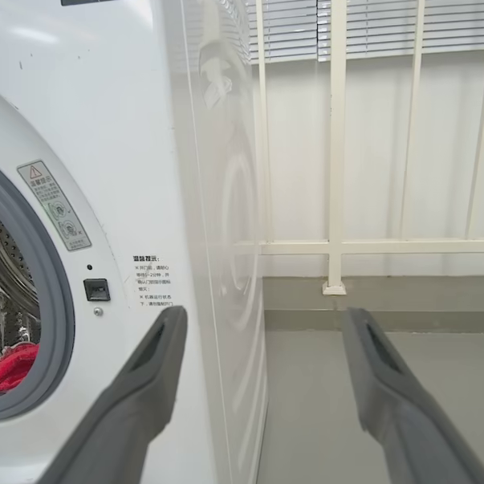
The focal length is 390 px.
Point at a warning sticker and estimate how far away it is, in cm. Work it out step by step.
Position in the image: (40, 180)
Endpoints: (29, 164), (82, 248)
Size in the image = √((82 − 29)² + (248 − 164)²) = 99 px
Physical size ≈ 8.3 cm
Depth = focal length × physical size ÷ size in the image = 390 × 8.3 ÷ 99 = 32.7 cm
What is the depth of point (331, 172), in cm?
121.5
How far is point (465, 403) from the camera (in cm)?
90.7
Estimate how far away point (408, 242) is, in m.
1.270
